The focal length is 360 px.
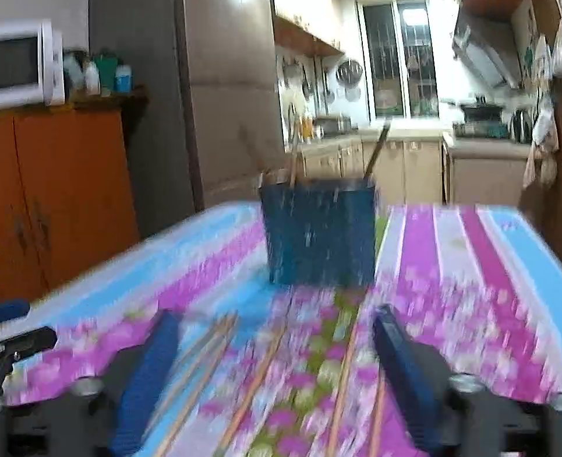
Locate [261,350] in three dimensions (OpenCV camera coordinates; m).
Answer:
(-0.019, 0.124, 0.352)

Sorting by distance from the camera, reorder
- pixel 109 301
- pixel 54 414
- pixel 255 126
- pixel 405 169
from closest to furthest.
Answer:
pixel 54 414, pixel 109 301, pixel 255 126, pixel 405 169

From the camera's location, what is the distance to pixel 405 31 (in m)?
3.21

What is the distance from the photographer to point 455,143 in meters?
1.82

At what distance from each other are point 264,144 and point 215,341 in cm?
113.7

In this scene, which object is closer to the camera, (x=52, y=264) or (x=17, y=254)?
(x=17, y=254)

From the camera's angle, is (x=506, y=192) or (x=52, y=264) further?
(x=506, y=192)

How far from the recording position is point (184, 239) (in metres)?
0.74

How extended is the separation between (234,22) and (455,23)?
186.1 cm

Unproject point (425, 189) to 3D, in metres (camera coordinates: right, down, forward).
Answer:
(1.328, -0.354, 3.092)

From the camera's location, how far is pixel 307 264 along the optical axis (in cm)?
45.9

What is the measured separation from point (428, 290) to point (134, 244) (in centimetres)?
104.8

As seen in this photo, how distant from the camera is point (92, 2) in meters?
1.18

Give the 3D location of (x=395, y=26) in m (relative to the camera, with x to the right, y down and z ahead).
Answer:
(1.218, -2.126, 3.206)

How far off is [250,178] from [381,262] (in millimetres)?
890

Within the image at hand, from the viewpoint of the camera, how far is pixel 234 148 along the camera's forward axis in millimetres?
1255

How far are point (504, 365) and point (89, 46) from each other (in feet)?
5.62

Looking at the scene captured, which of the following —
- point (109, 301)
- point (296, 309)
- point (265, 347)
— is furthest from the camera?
point (109, 301)

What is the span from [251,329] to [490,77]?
8.955ft

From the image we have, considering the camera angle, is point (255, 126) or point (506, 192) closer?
point (255, 126)

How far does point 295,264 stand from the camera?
1.524 feet

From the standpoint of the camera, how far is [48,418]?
0.06 m

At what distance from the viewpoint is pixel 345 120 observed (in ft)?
10.42
